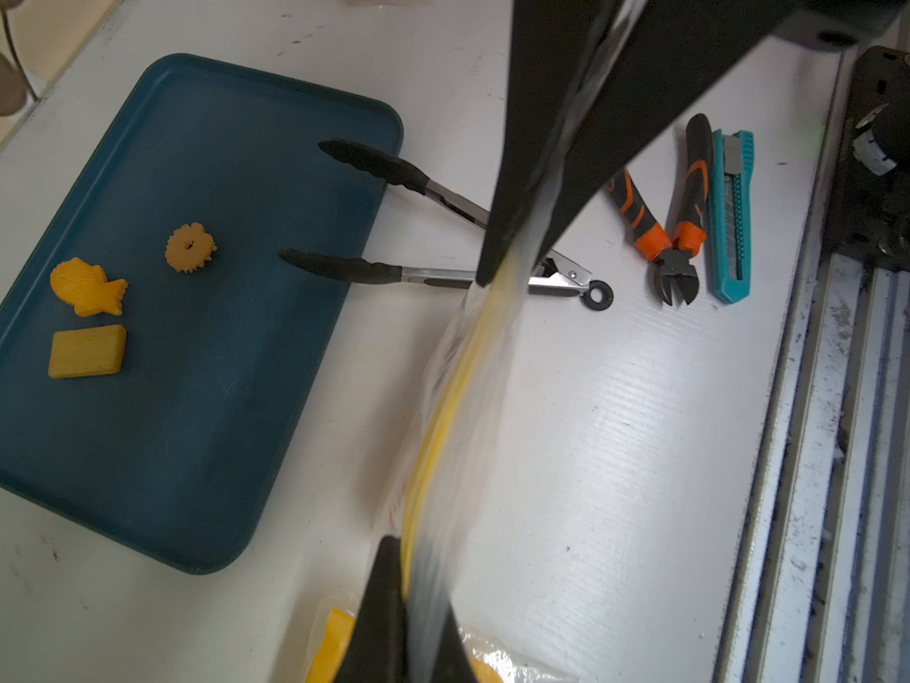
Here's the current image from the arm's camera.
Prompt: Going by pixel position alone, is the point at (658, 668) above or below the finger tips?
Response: The point at (658, 668) appears below the finger tips in the photo.

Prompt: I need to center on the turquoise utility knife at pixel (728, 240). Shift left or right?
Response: That's right.

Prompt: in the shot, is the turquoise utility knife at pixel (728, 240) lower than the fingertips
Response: No.

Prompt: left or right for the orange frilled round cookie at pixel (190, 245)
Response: I'm going with left.

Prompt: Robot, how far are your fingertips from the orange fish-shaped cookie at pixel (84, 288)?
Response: 0.345 m from the fingertips.

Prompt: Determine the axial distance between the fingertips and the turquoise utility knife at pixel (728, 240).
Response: 0.236 m forward.

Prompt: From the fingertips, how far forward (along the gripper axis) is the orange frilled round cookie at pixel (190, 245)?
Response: Around 0.261 m to go.

